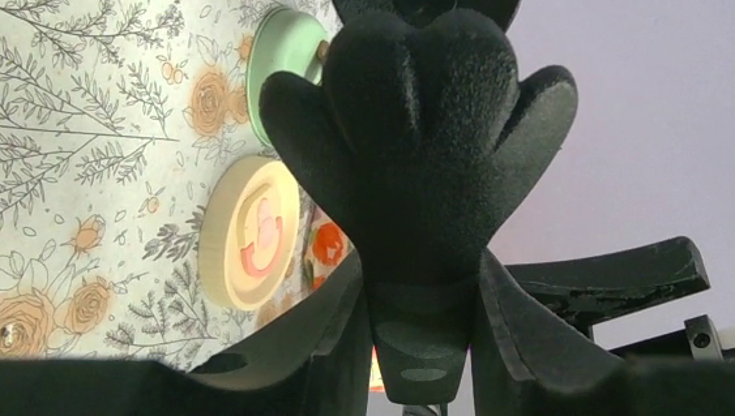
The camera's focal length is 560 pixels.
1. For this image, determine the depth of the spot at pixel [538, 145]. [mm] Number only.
101
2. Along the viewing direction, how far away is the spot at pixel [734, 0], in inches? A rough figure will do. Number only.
26
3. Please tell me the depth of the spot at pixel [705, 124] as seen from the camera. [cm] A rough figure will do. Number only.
67
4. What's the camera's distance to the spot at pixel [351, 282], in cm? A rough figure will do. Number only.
11
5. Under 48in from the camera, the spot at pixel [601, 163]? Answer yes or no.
Yes.
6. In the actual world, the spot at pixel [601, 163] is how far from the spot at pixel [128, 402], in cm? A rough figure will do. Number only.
74
